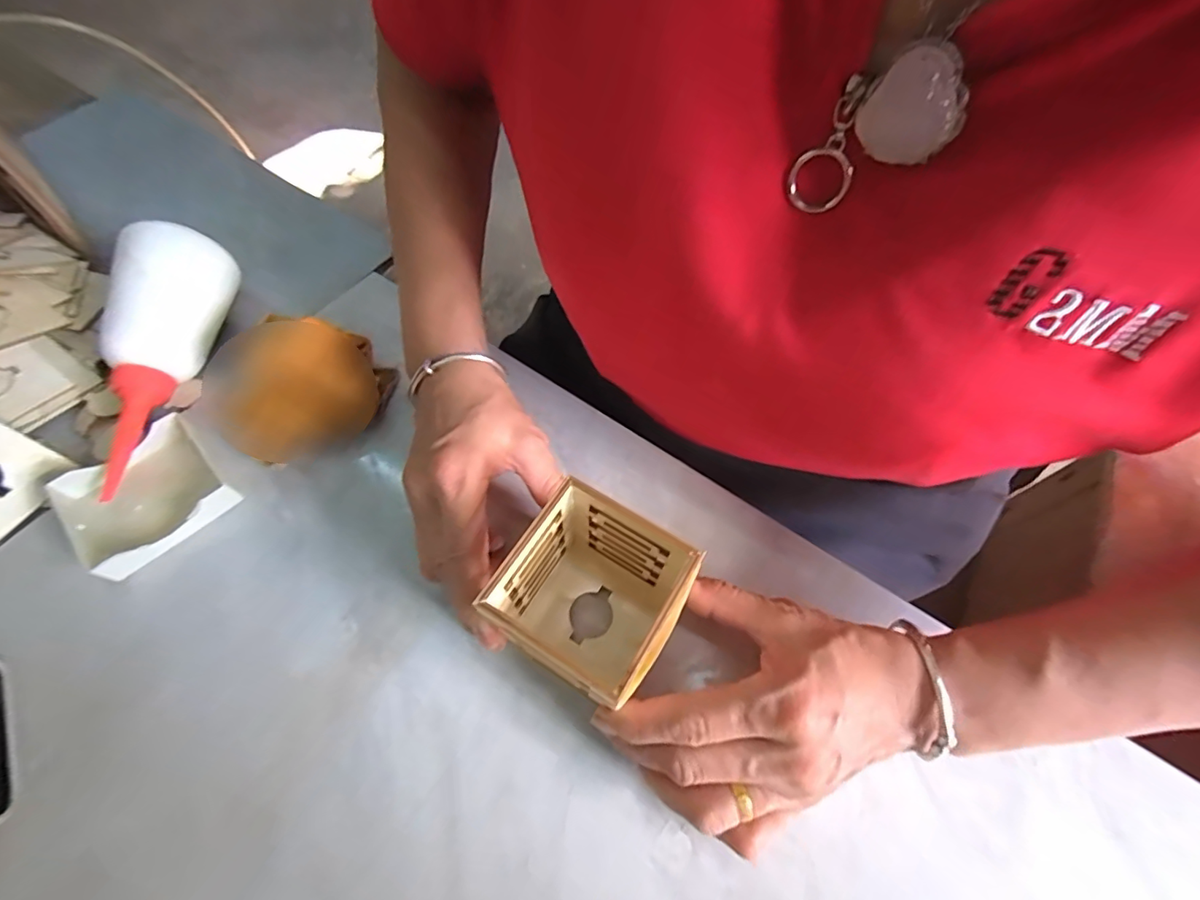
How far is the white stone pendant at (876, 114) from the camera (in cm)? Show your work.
Opposite edges: (784, 181), (965, 83)
Physical size: about 6.4 cm
Size in the image = sqrt((965 - 784)^2 + (181 - 83)^2) = 206 px
Focal length: about 510 px
Depth = focal length * physical size / size in the image = 510 * 6.4 / 206 = 15.8 cm
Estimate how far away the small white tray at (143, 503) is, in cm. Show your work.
Opposite edges: (70, 542), (203, 454)
Physical size: about 9.3 cm
Size in the image = sqrt((203 - 70)^2 + (542 - 454)^2) = 159 px
Depth = focal length * physical size / size in the image = 510 * 9.3 / 159 = 29.8 cm
